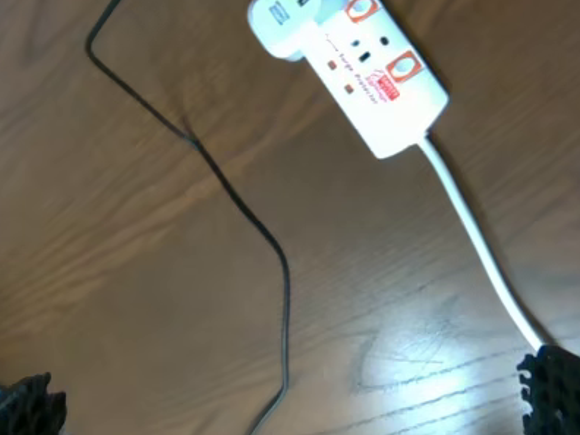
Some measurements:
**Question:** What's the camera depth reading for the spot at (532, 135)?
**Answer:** 34.1 cm

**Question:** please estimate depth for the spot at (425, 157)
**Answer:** 36.9 cm

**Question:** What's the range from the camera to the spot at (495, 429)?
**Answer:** 38.4 cm

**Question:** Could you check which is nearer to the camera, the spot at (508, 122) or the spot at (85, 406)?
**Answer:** The spot at (508, 122)

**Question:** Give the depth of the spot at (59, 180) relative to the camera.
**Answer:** 50.4 cm

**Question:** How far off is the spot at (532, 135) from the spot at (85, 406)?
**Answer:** 54.2 cm

